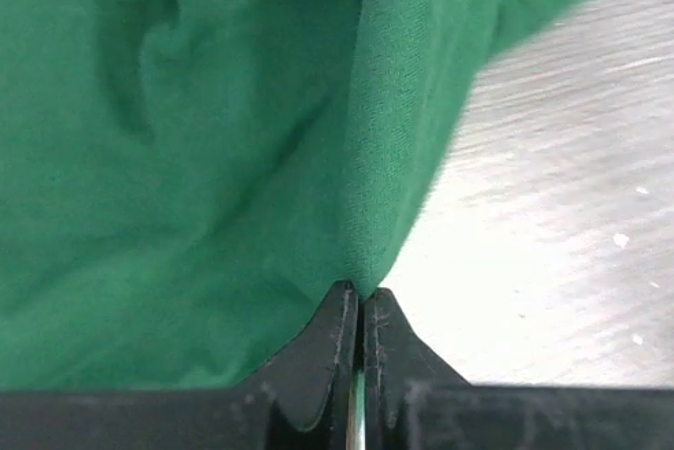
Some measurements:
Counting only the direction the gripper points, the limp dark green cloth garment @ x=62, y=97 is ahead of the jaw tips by 105 mm.
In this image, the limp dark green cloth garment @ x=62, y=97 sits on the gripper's left.
